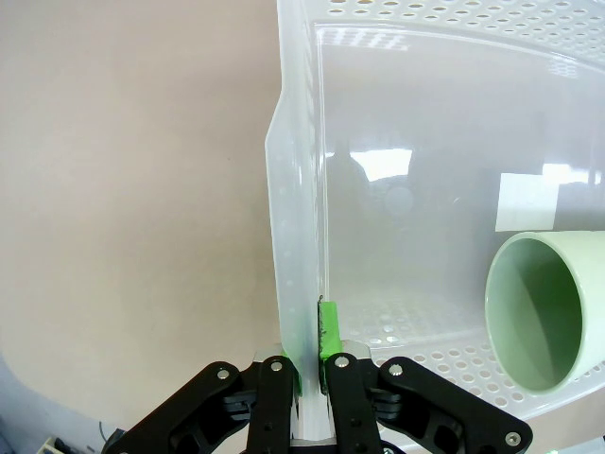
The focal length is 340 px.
Q: depth of the surface at 134,249
Reply in plain English.
A: The camera is separated from the surface at 134,249 by 9.5 inches.
Q: Distance from the surface at 198,150 to the surface at 445,118? Reply in plain English.
A: A straight line from the surface at 445,118 to the surface at 198,150 would be 6.1 inches long.
Q: Calculate the distance from the surface at 571,417 to the surface at 134,249. Reply in plain English.
A: The surface at 134,249 lies at a distance from the surface at 571,417 of about 18.5 inches.
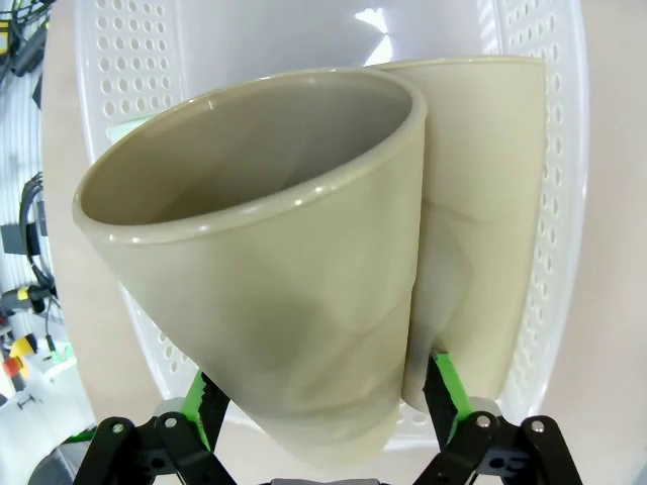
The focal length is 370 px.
Q: depth of the surface at 69,223
Reply in plain English.
A: The camera is separated from the surface at 69,223 by 11.5 inches.
Q: Distance from the surface at 72,31 to the surface at 67,396? Reply in plain English.
A: A straight line from the surface at 67,396 to the surface at 72,31 would be 21.3 inches long.
Q: Calculate the distance from the surface at 419,65 to the surface at 53,393. Reply in plain English.
A: The surface at 53,393 lies at a distance from the surface at 419,65 of about 25.9 inches.
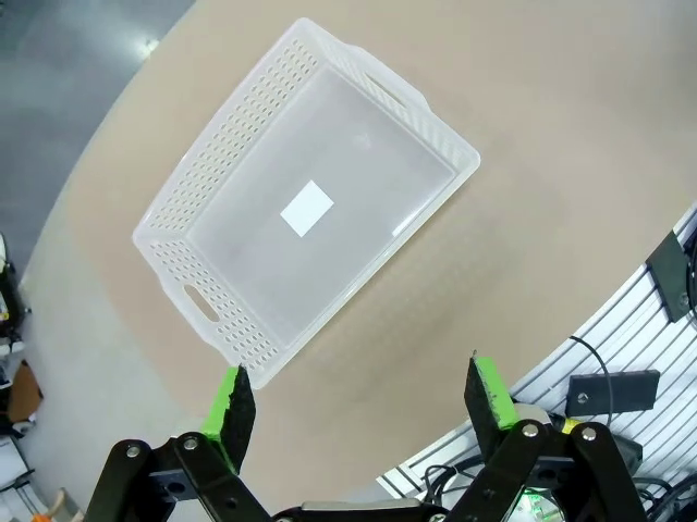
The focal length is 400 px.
Q: depth of the surface at 194,218
Reply in plain English.
A: The camera is separated from the surface at 194,218 by 17.2 inches.
Q: Distance from the surface at 194,218 to the surface at 359,431? Reply in plain English.
A: A straight line from the surface at 359,431 to the surface at 194,218 would be 12.1 inches long.
Q: Calculate the distance from the surface at 517,358 to the surface at 168,327. Reply in plain English.
A: The surface at 168,327 lies at a distance from the surface at 517,358 of about 16.2 inches.
